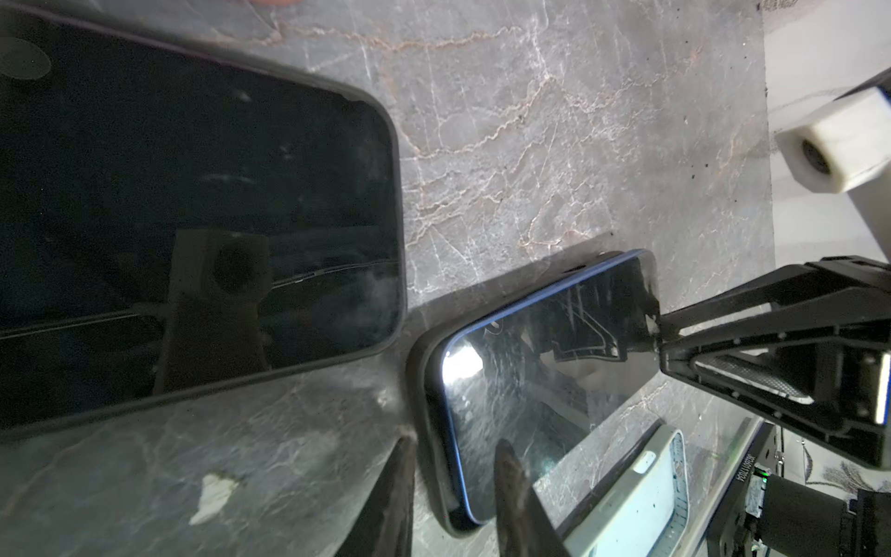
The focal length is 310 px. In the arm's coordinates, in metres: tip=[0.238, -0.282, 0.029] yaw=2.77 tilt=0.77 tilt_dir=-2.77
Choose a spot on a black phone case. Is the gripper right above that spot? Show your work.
Black phone case: at (416, 386)
Where the gripper would land: (453, 454)
Offset right in the picture ≈ -0.003 m
Offset up in the picture ≈ 0.017 m
Picture right, in the arm's axes = (cos(yaw), sin(yaw)) = (cos(2.77), sin(2.77)) = (-0.932, 0.363)
Picture up, in the arm's axes = (-sin(yaw), cos(yaw)) = (-0.363, -0.932)
Move = offset right × picture right + offset up × picture up = -0.003 × (-0.932, 0.363) + 0.017 × (-0.363, -0.932) = (-0.003, -0.017) m
Target = tip + move = (0.238, -0.282) + (-0.003, -0.017) = (0.235, -0.299) m
Length of the move = √((-0.003)² + (-0.017)²) = 0.017 m
Lined up (within 0.02 m)? 0.017 < 0.02, so yes
